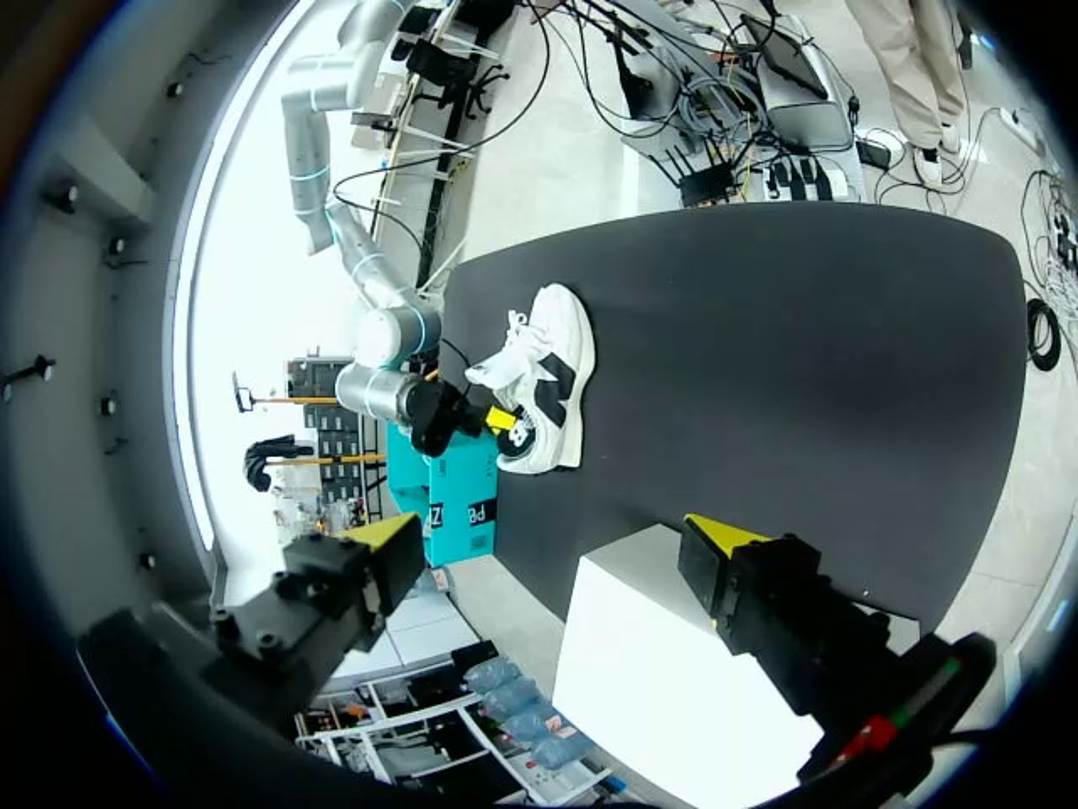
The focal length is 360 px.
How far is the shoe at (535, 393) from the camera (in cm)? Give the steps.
True size ≈ 23.8 cm
Edge pixels: (520, 313), (550, 469)
Apparent size = √((550 − 520)² + (469 − 313)²) = 159 px
Depth = focal length × true size / apparent size = 360 × 23.8 / 159 = 53.9 cm
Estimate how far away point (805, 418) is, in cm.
28.5
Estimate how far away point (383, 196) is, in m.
2.308
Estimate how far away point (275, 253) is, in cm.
231.2
